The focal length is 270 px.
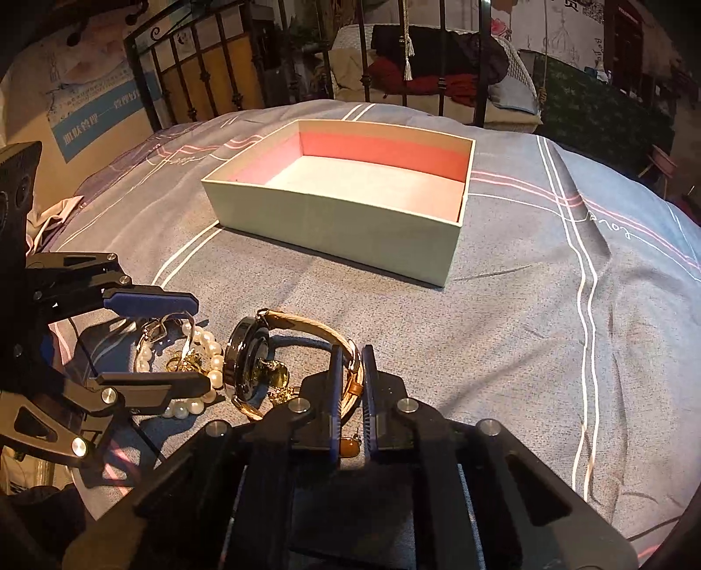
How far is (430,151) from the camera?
0.772ft

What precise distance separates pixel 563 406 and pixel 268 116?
0.552m

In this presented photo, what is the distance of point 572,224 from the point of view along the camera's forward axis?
18.9 centimetres

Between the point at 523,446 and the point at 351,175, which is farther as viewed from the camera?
the point at 351,175

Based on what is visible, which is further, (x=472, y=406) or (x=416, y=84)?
(x=416, y=84)

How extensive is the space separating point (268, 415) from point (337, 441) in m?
0.022

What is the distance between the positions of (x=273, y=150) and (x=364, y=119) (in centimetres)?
18.7

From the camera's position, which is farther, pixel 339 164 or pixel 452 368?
pixel 339 164

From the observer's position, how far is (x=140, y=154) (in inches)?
19.39

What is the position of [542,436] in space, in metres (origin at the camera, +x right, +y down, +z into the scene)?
(0.092, 0.073, 0.088)

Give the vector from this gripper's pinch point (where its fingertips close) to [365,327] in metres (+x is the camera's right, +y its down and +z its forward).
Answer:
(0.008, -0.013, 0.015)

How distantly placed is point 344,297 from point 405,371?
57 millimetres

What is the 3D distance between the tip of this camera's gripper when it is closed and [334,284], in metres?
0.053

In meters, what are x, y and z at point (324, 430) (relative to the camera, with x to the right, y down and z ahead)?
(-0.007, 0.044, 0.072)

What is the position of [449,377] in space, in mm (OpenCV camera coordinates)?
(48, 45, 118)

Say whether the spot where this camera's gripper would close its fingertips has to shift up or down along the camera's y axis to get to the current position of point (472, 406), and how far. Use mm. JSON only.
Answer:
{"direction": "down", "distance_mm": 20}

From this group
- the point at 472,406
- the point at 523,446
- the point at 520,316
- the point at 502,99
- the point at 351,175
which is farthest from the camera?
the point at 502,99

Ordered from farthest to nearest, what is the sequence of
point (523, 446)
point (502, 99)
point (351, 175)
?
1. point (502, 99)
2. point (351, 175)
3. point (523, 446)

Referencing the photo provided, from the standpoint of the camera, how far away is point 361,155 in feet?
0.897

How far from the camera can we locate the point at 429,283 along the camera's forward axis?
0.163m

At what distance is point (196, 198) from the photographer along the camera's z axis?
0.816ft

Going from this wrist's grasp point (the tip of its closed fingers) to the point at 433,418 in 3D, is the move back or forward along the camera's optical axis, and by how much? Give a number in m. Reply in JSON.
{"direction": "back", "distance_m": 0.057}

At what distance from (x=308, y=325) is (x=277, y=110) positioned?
46.6cm

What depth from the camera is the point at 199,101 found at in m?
0.726

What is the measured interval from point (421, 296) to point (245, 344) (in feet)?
0.333

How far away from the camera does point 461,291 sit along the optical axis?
0.155 m

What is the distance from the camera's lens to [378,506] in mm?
81
